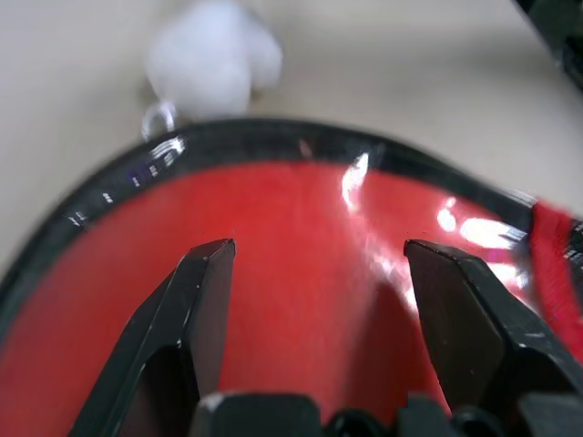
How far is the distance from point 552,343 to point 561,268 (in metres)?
0.085

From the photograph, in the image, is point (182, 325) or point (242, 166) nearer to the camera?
point (182, 325)

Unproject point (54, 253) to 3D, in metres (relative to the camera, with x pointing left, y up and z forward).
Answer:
(0.077, -0.011, 0.115)

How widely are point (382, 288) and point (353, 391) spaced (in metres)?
0.033

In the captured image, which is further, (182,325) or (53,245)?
(53,245)

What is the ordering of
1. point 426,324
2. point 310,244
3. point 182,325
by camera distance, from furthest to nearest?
1. point 310,244
2. point 426,324
3. point 182,325

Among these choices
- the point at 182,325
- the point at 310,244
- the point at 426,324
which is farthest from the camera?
the point at 310,244

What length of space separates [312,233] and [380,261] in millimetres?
24

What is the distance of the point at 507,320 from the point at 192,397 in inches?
2.27

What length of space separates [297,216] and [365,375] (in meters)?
0.057

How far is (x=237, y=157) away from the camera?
0.145 metres

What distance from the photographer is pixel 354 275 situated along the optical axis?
114mm

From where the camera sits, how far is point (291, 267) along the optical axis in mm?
114

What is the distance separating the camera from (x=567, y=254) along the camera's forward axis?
129mm

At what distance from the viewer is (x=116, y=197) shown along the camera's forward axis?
13.3cm

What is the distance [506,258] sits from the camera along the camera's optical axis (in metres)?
0.131

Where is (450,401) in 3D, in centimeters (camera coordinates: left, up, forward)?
(-3.3, -3.8, 7.4)

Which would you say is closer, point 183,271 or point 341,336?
point 183,271

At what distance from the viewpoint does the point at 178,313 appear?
64mm

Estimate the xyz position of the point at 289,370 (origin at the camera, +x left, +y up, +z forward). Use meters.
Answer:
(0.001, -0.040, 0.094)

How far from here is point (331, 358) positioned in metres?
0.098

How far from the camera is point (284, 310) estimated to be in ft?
0.341

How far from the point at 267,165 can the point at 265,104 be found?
0.204ft
